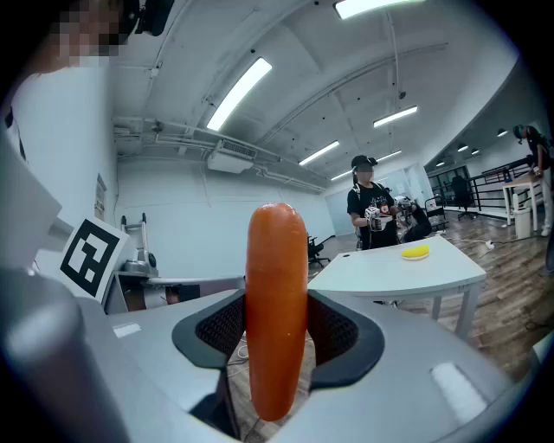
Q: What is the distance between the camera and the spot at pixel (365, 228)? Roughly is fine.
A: I'd say 40 in.
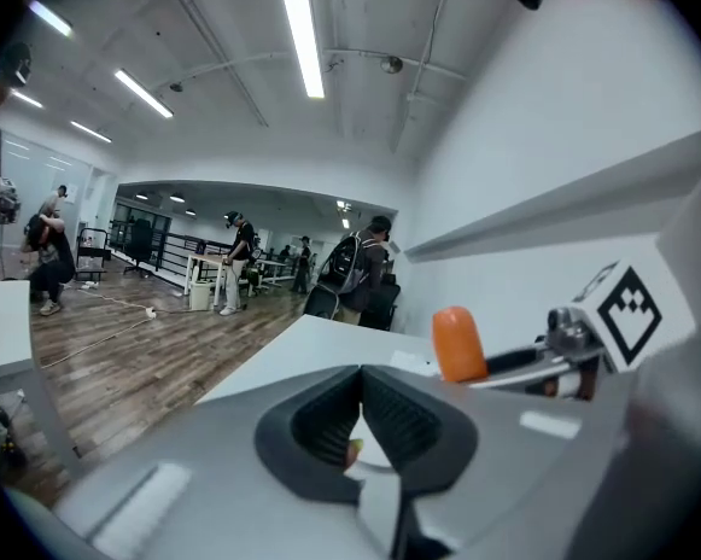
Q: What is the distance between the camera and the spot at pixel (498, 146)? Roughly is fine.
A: I'd say 30 in.
